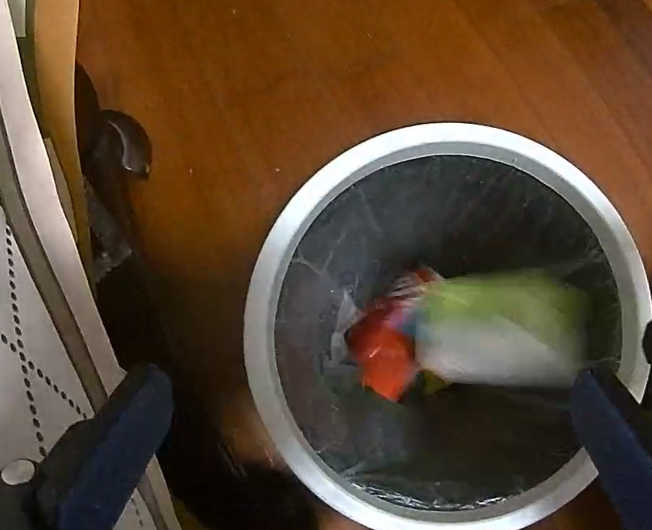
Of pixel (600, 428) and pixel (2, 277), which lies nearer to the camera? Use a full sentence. Between pixel (600, 428) and pixel (2, 277), the one more in the foreground is pixel (600, 428).
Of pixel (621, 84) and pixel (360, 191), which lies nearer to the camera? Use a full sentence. Between pixel (621, 84) and pixel (360, 191), the one more in the foreground is pixel (360, 191).
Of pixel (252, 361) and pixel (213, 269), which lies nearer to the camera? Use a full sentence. Between pixel (252, 361) and pixel (213, 269), the one more in the foreground is pixel (252, 361).
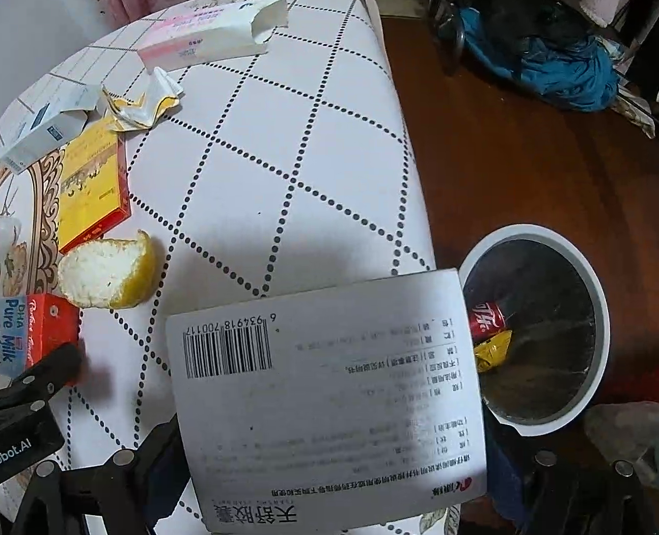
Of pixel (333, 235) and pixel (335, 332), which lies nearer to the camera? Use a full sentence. Between pixel (333, 235) and pixel (335, 332), the one more in the foreground is pixel (335, 332).
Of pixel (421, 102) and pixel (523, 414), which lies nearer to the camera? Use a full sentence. Between pixel (421, 102) and pixel (523, 414), the one more in the foreground is pixel (523, 414).
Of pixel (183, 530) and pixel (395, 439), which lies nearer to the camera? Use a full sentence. Between pixel (183, 530) and pixel (395, 439), the one more in the foreground is pixel (395, 439).
